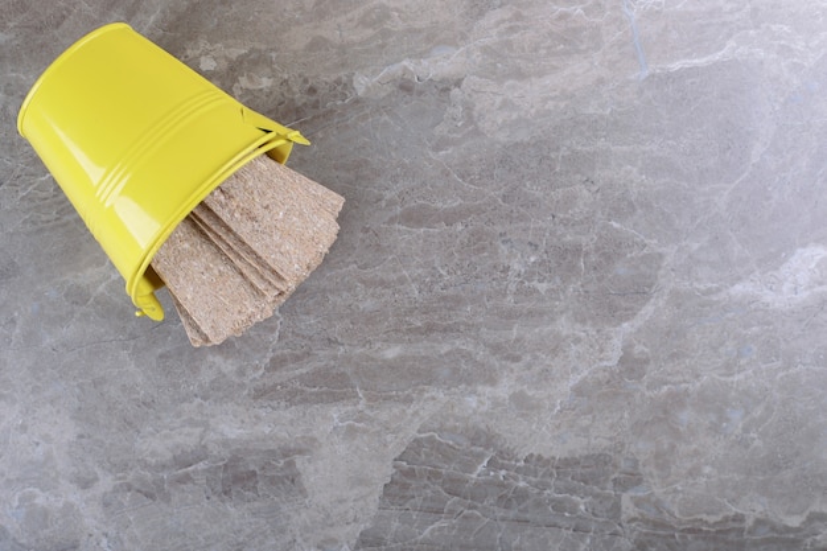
1. What distance is the yellow bucket at pixel [139, 144] from the camera at? Tell me briefly.
The camera sees the yellow bucket at pixel [139, 144] at a depth of 721mm.
2. Before the grasp: does the yellow bucket at pixel [139, 144] fit within a 300mm grip aperture? True or false?
true
